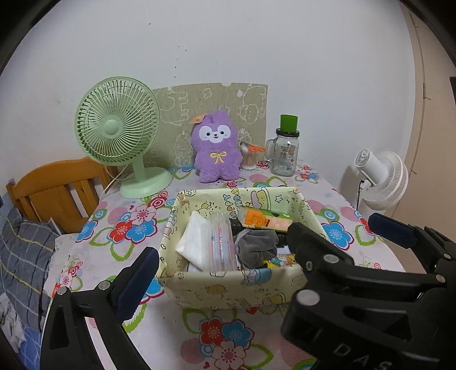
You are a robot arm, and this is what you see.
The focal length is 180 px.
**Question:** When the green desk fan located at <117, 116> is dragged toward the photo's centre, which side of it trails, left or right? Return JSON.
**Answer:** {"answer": "left"}

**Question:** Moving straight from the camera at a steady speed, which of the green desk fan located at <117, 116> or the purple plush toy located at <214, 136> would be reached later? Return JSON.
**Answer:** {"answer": "the purple plush toy"}

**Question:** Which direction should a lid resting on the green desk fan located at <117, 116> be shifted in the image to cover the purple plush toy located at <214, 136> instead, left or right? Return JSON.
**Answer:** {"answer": "right"}

